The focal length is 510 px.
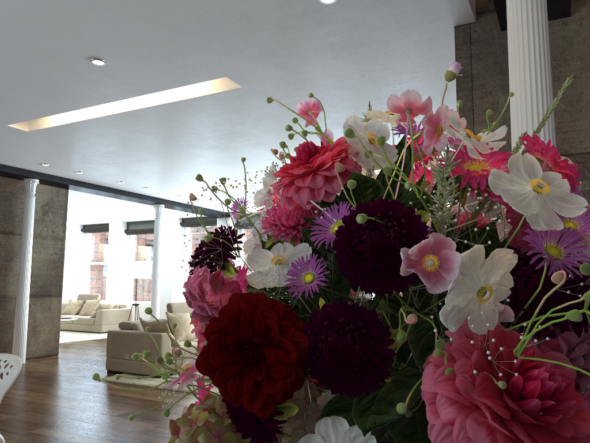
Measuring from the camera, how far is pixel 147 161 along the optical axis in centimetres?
738

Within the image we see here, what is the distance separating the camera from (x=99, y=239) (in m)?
15.4

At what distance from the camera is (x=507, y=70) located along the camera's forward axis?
3.28 meters

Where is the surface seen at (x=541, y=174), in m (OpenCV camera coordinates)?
(0.19, -0.04, 0.39)

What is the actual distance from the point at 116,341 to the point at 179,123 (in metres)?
3.32

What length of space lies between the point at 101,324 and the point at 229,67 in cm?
1002

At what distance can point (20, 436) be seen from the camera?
418cm

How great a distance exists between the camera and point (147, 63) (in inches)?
161

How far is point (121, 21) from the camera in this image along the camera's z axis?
11.3 ft

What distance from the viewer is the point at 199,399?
0.54 metres

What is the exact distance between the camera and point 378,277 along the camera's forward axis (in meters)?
0.39

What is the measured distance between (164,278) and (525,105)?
1251 centimetres

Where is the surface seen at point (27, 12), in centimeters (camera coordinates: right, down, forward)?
(-175, -136, 334)

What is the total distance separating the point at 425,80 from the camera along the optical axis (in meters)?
4.39

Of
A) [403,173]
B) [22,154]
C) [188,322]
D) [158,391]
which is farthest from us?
[188,322]

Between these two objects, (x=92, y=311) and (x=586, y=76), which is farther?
(x=92, y=311)

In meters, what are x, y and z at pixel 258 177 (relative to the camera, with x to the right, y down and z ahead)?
(-0.60, -0.72, 8.50)

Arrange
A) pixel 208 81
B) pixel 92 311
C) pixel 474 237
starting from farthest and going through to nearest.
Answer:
pixel 92 311
pixel 208 81
pixel 474 237

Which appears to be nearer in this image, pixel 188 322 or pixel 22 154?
pixel 22 154

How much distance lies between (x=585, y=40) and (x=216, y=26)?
2.34 meters

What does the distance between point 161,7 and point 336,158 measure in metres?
3.17

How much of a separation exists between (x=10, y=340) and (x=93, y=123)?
4436 millimetres

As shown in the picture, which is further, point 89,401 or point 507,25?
point 89,401
